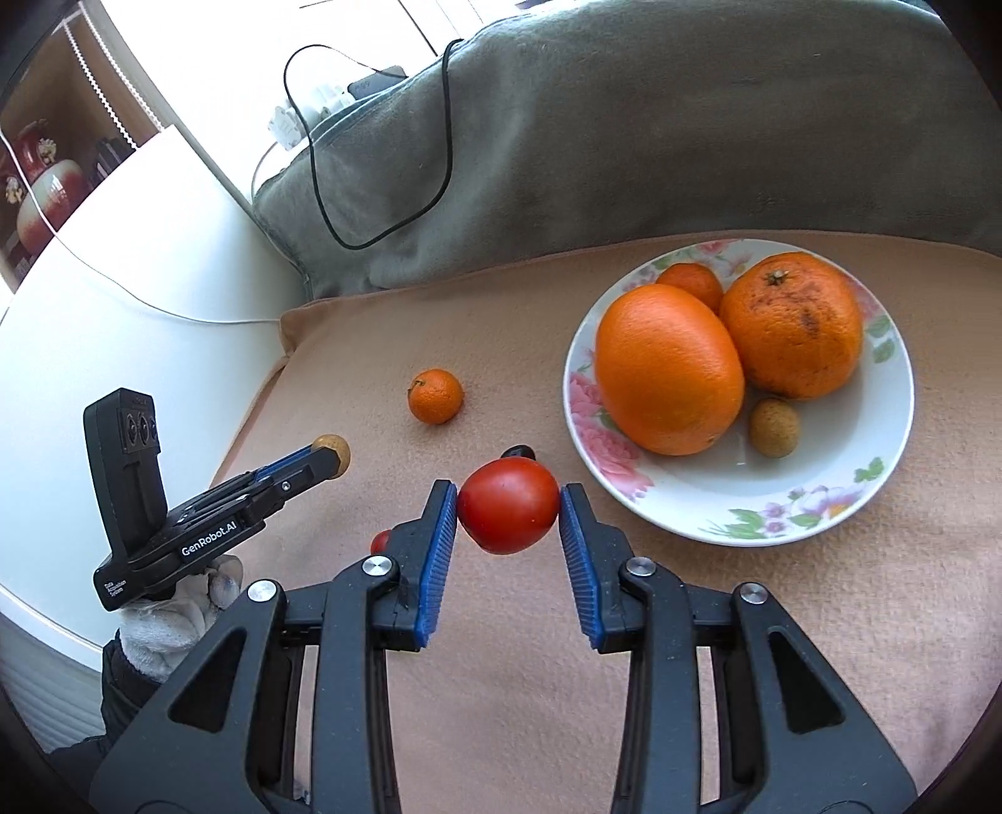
**Question:** Give the position of the longan in the camera frame (x forward, y right, z down), in mm.
**Answer:** (131, 112, 14)

